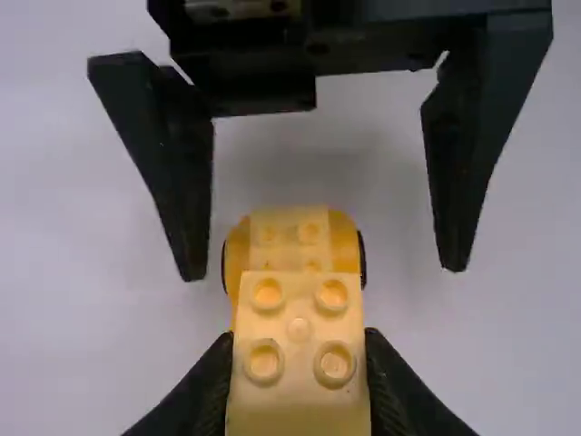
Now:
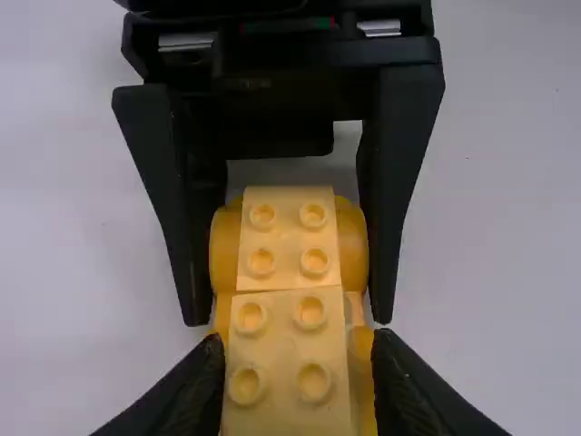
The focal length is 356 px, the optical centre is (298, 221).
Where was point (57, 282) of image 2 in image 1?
[113, 308]
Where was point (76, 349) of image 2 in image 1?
[135, 367]
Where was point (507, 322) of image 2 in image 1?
[517, 324]
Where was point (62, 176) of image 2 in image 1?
[106, 212]
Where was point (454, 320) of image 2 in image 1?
[467, 325]
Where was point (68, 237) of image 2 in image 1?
[117, 268]
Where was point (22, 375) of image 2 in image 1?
[93, 391]
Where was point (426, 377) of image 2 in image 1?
on the gripper
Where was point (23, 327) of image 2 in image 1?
[89, 350]
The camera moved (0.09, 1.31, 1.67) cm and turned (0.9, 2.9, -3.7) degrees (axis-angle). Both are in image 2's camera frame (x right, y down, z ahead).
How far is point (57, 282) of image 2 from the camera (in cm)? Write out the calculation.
Same point in image 1: (113, 308)
Lens distortion: small
Without the rotation = (113, 308) rotated by (-0.9, -2.9, 3.7) degrees = (83, 303)
Parallax in x = 83 - 57 = 26 px
Pixels from centre = 83 - 298 = -215 px
Depth = (focal length * move right - pixels from centre * move ahead) / parallax = (356 * 0.09 - (-215) * 1.67) / 26 = (32.04 - (-359.05)) / 26 = 391.09 / 26 = 15.0 cm
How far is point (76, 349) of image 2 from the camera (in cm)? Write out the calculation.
Same point in image 1: (135, 367)
Lens distortion: small
Without the rotation = (135, 367) rotated by (-0.9, -2.9, 3.7) degrees = (102, 366)
Parallax in x = 102 - 76 = 26 px
Pixels from centre = 102 - 298 = -196 px
Depth = (focal length * move right - pixels from centre * move ahead) / parallax = (356 * 0.09 - (-196) * 1.67) / 26 = (32.04 - (-327.32)) / 26 = 359.36 / 26 = 13.8 cm
